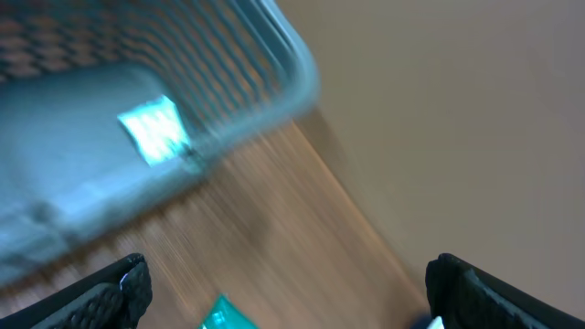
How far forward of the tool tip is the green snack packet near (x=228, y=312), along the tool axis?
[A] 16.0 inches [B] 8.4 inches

B

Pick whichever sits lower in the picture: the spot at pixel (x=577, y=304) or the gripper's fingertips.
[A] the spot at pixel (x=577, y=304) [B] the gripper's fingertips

A

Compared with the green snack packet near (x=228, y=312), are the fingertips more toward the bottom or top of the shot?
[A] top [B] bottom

A

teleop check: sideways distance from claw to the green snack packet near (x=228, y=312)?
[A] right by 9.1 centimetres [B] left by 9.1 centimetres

B

